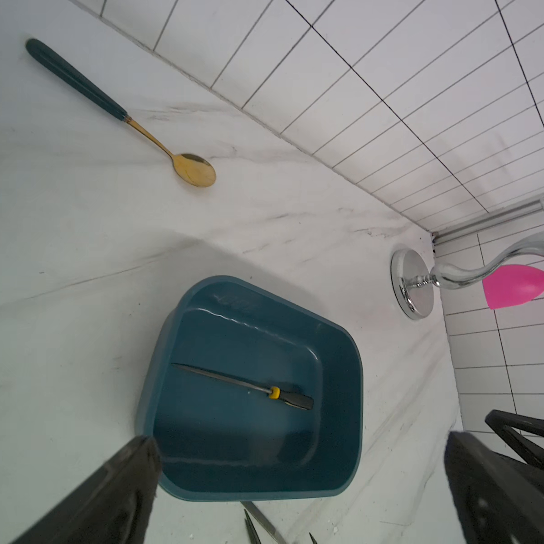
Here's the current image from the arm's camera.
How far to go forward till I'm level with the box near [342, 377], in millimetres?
231 millimetres

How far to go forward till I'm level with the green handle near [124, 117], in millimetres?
285 millimetres

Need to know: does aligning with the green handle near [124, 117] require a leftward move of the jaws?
yep

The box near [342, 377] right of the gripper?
yep

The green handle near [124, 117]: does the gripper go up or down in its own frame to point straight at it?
up

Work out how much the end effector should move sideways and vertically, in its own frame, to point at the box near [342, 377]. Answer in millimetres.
right 66 millimetres, then down 202 millimetres

